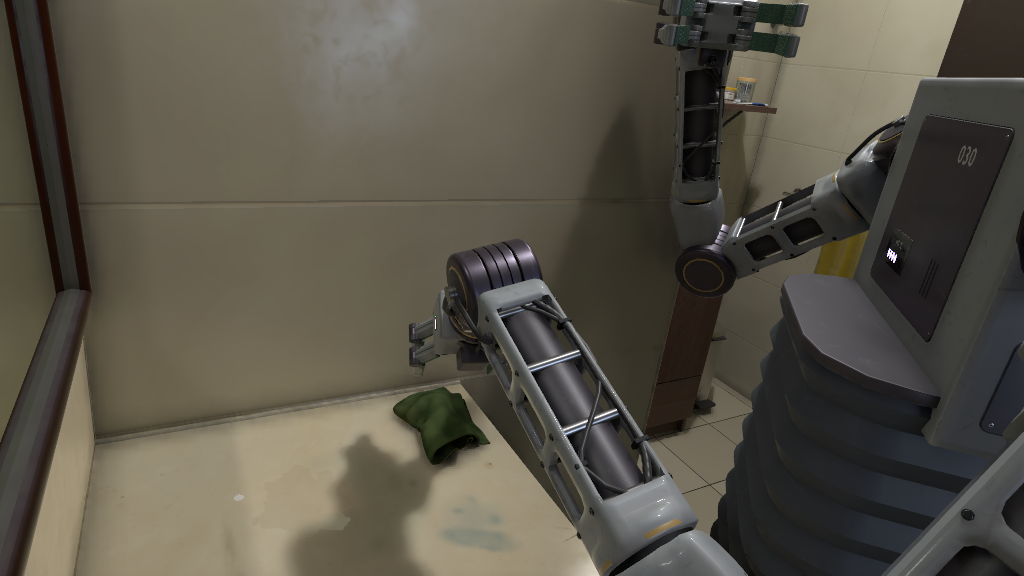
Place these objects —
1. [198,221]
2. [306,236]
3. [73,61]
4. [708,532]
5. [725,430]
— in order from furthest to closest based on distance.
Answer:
[725,430] → [708,532] → [306,236] → [198,221] → [73,61]

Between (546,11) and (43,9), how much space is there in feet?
1.861

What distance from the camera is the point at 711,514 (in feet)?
6.637

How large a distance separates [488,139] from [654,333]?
0.545 meters

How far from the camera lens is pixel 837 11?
2275mm

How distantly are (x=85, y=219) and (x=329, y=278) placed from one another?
0.920 ft

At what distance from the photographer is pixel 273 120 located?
2.343 feet

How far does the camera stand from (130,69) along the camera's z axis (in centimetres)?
63.1

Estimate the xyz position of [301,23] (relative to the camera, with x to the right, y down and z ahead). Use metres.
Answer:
(-0.243, -0.306, 0.690)

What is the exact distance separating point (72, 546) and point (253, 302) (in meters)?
0.321

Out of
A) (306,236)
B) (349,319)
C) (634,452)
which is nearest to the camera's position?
(306,236)

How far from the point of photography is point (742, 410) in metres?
2.688

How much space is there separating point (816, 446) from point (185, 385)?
0.752 metres

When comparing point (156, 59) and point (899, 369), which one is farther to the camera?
point (156, 59)

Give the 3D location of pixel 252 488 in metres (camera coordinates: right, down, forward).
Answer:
(-0.311, 0.240, 0.715)

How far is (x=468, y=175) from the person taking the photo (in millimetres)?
862

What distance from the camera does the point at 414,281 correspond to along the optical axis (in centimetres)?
88.5

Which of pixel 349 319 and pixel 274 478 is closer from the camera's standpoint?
pixel 274 478

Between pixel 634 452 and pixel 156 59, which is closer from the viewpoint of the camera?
pixel 156 59

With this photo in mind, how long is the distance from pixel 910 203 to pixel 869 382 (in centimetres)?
24.6

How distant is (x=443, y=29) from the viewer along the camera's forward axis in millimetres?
768

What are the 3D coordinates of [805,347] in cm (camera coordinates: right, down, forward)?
(28.5, 5.8, 57.9)

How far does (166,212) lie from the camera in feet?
2.288
